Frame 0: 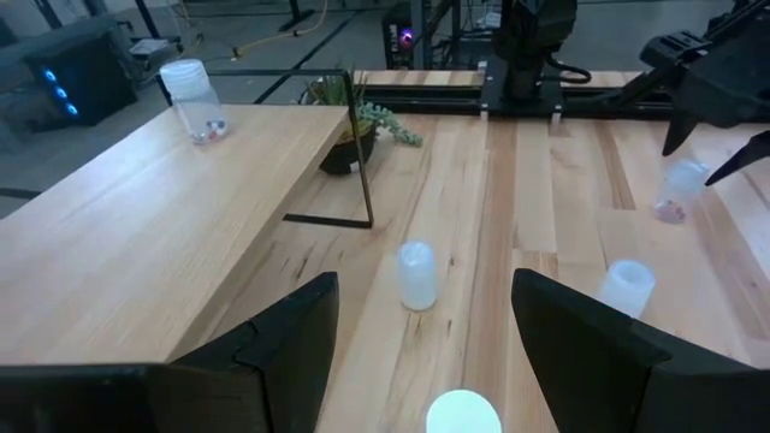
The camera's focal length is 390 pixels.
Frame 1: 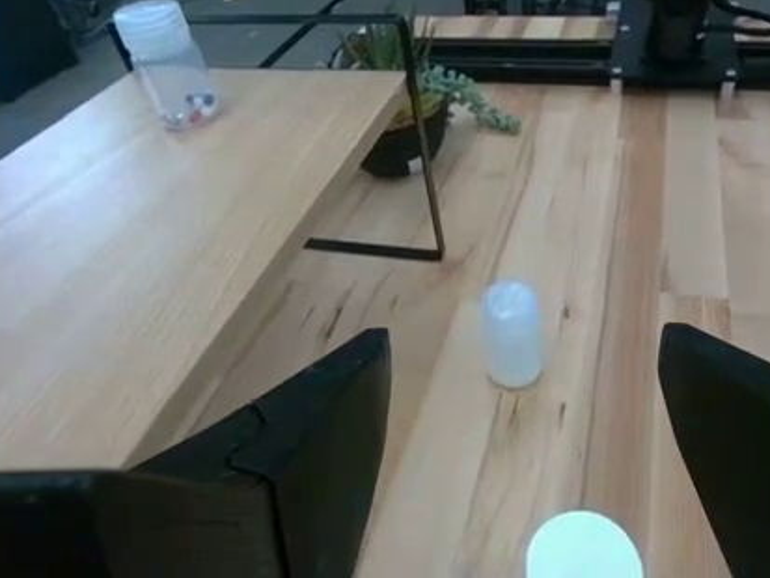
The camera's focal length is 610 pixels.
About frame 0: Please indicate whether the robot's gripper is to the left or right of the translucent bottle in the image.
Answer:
right
